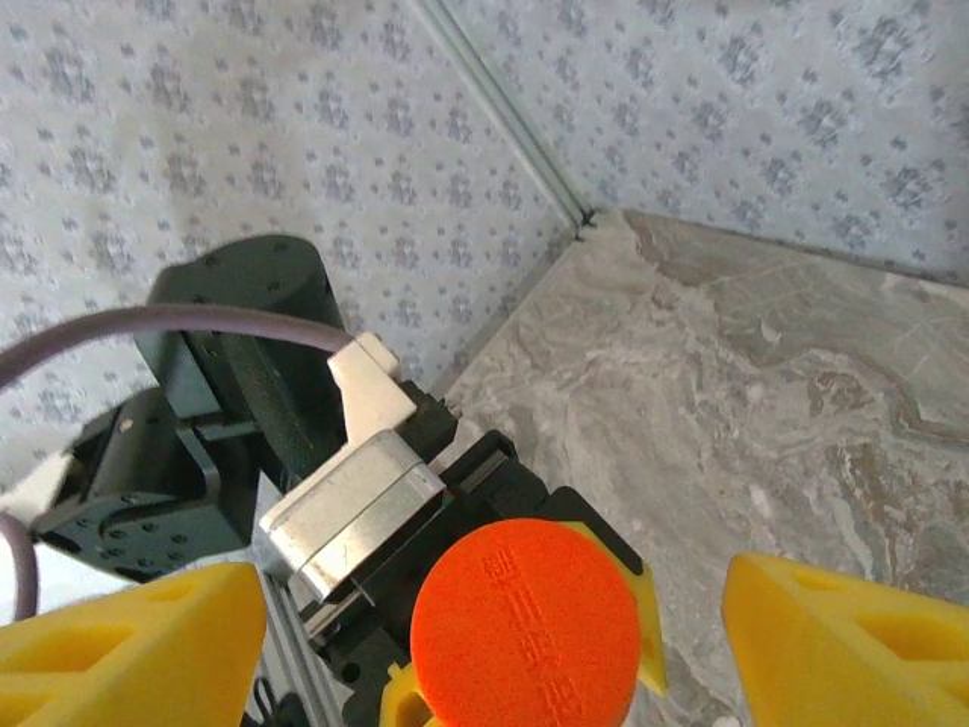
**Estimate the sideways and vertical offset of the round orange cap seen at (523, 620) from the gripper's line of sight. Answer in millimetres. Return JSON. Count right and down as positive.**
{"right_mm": 7, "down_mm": 32}

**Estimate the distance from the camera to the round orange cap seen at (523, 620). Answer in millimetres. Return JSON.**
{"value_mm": 126}

